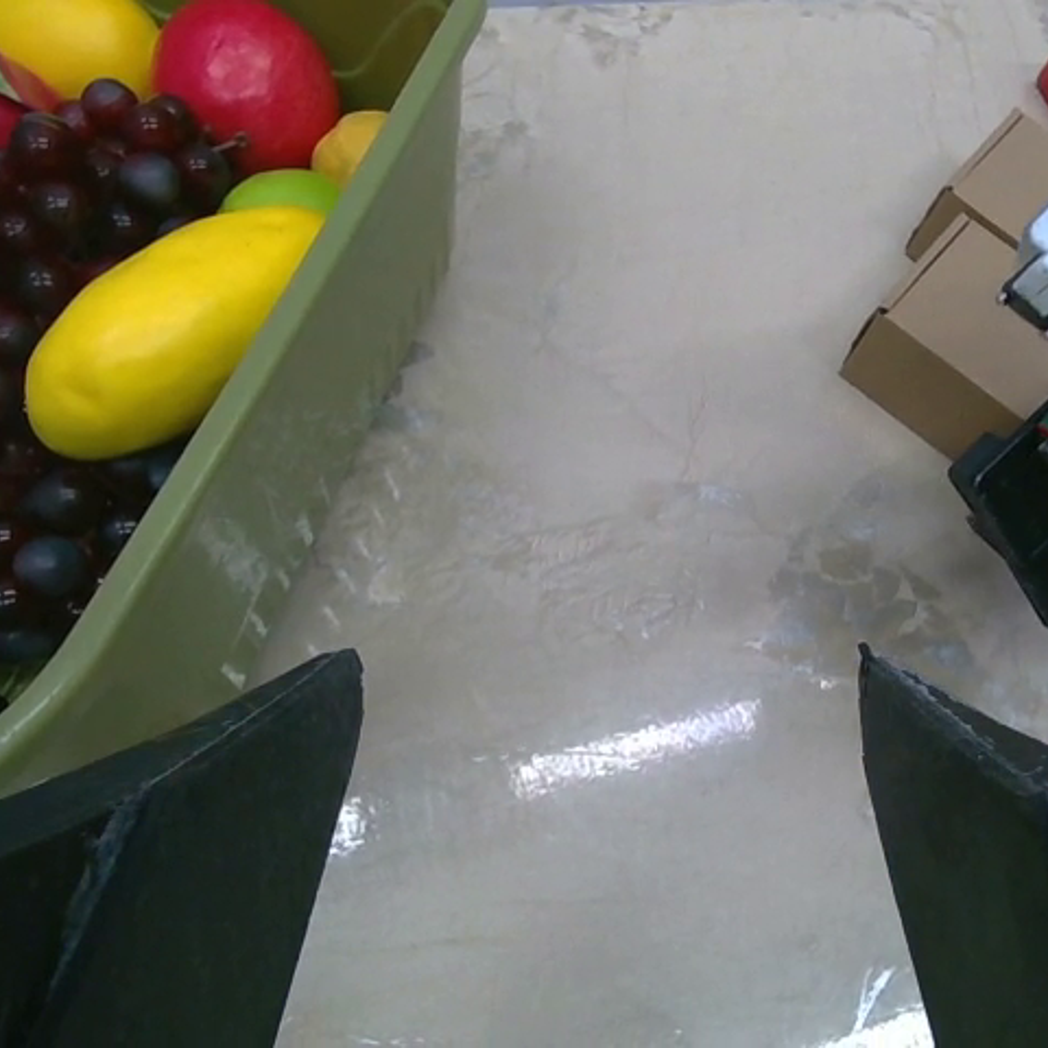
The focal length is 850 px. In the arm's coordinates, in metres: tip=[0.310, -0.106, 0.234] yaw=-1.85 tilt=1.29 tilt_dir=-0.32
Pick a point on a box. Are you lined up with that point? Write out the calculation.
Box: at (953, 365)
Going straight down, the gripper lands at: (550, 821)
Error right in the image ≈ 0.181 m
Error up in the image ≈ 0.206 m
Image right, in the arm's axes = (cos(yaw), sin(yaw)) = (cos(-1.85), sin(-1.85)) = (-0.276, -0.961)
Image up, in the arm's axes = (-sin(yaw), cos(yaw)) = (0.961, -0.276)
Move = error right × image right + error up × image up = 0.181 × (-0.276, -0.961) + 0.206 × (0.961, -0.276) = (0.148, -0.231) m
Goal = tip + move = (0.310, -0.106) + (0.148, -0.231) = (0.458, -0.337) m
Length of the move = √(0.148² + (-0.231)²) = 0.274 m
Lined up (within 0.02 m)? 0.274 ≥ 0.02, so no
